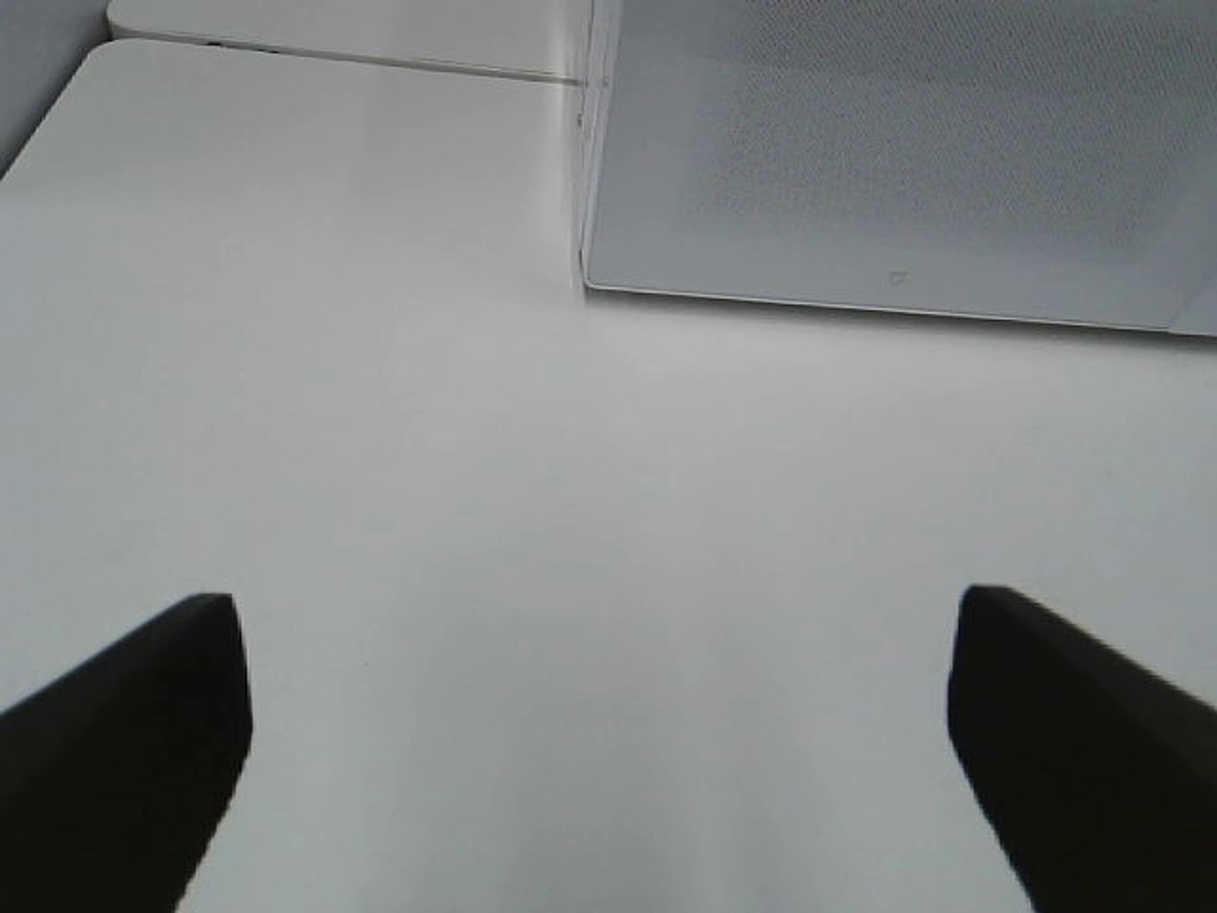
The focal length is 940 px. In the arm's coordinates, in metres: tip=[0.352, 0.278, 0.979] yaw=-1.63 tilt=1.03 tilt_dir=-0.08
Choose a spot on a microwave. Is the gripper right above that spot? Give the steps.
Microwave: pixel (894, 153)
Going straight down, the gripper lands: below the image
Gap right in the image ≈ 0.150 m
Gap up in the image ≈ 0.332 m
Image right, in the arm's axes = (cos(yaw), sin(yaw)) = (cos(-1.63), sin(-1.63)) = (-0.059, -0.998)
Image up, in the arm's axes = (-sin(yaw), cos(yaw)) = (0.998, -0.059)
Move = gap right * image right + gap up * image up = 0.150 * (-0.059, -0.998) + 0.332 * (0.998, -0.059) = (0.322, -0.169) m
New position = tip + move = (0.352, 0.278) + (0.322, -0.169) = (0.674, 0.109) m
Length of the move = sqrt(0.322^2 + (-0.169)^2) = 0.364 m
Lined up (within 0.02 m)? 0.364 >= 0.02, so no
